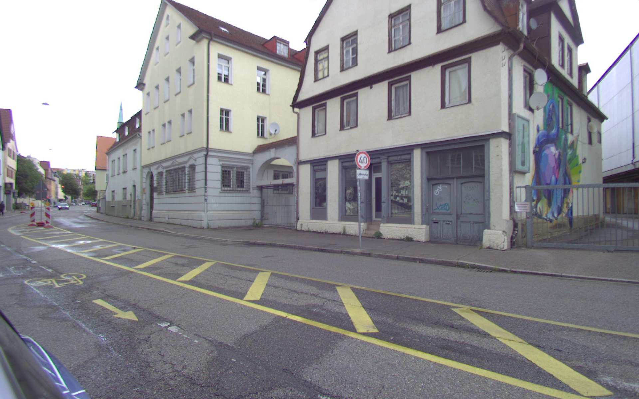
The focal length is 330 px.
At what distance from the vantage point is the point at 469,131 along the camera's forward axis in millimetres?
11217

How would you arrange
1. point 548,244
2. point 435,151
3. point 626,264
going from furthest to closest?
point 435,151, point 548,244, point 626,264

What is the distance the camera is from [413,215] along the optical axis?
1284 centimetres

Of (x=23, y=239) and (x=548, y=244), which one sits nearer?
(x=548, y=244)

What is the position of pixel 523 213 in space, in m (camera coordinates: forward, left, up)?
(11.47, -7.21, -0.52)

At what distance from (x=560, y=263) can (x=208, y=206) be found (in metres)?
16.4

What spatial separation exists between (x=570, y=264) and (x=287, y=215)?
16.8 m

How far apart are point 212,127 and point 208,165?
7.05 feet

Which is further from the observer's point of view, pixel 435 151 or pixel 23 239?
pixel 23 239

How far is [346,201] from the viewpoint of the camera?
50.8 feet

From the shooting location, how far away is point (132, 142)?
2985 centimetres

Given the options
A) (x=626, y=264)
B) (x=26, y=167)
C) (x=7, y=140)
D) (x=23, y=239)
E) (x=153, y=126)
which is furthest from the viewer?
(x=26, y=167)

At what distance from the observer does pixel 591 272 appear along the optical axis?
7335 mm

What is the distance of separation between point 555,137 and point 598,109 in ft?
26.0

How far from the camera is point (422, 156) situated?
40.9 feet

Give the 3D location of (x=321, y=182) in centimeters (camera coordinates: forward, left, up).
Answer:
(1670, -35, 79)

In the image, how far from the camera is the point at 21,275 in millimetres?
6992

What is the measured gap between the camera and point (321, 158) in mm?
16509

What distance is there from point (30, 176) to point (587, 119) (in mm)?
84079

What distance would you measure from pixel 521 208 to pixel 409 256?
437 centimetres

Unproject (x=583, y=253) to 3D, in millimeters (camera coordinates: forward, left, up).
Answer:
(9476, -7675, -1533)

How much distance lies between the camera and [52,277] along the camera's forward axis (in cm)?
673

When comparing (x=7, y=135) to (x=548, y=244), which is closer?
(x=548, y=244)
